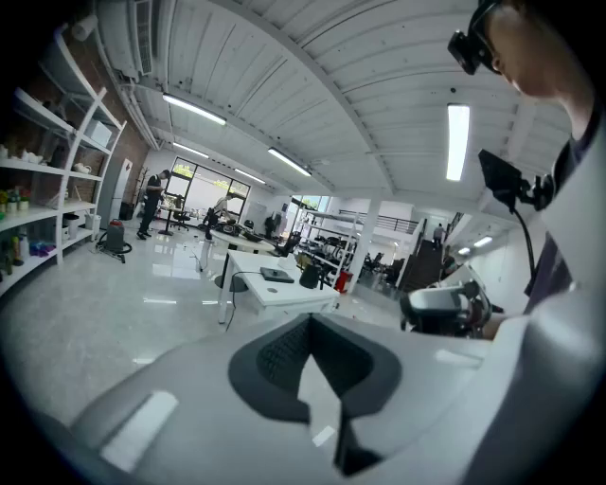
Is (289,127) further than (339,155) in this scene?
No

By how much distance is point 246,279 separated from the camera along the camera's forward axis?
73.8 cm

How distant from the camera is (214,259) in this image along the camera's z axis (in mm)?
2798

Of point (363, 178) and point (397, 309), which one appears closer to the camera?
point (397, 309)

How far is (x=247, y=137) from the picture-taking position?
2.71 metres

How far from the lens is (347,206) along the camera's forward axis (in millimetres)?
5564

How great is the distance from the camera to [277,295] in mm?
676

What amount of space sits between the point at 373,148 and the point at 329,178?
205.4cm

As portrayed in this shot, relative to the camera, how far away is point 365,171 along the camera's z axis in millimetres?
2930

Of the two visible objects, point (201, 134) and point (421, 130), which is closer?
point (421, 130)

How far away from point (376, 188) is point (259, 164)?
3587mm

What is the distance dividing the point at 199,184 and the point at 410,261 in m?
8.20

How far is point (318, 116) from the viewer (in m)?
1.75

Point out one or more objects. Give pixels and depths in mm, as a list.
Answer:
- kettle [310, 276]: 898 mm

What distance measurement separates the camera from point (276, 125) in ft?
7.09

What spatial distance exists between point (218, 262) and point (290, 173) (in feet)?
11.17

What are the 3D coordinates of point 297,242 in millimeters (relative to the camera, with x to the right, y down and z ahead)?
(-233, -6, 3950)

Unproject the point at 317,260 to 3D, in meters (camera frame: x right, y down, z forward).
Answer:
(0.319, 0.496, 3.943)
